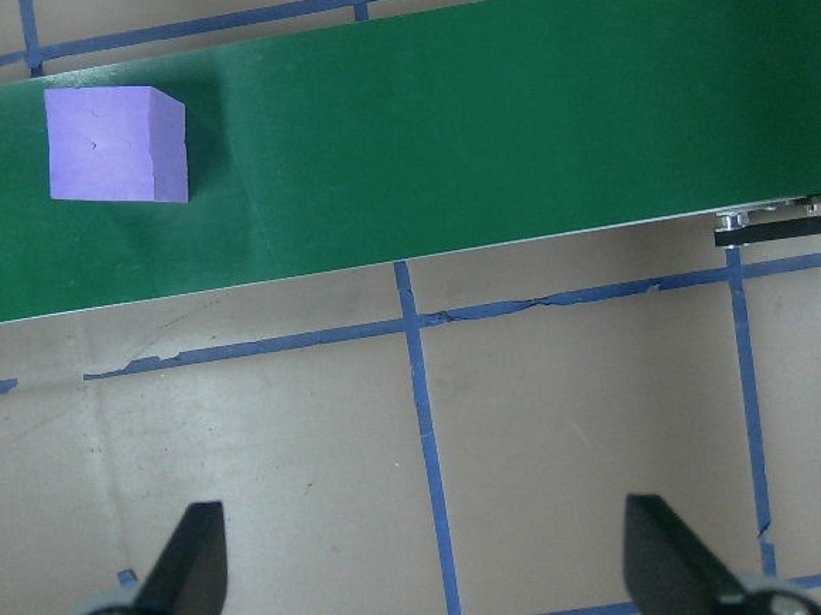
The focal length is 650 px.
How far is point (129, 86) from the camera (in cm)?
37.1
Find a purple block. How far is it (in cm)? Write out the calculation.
Location: (116, 137)
Edges: (115, 86), (115, 200)
Span in pixels = 200 - 86 = 114 px
Physical span ~ 6.4 cm
Depth = focal length * physical span / span in pixels = 650 * 6.4 / 114 = 36.5 cm
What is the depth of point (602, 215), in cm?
40.6
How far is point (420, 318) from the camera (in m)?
0.488
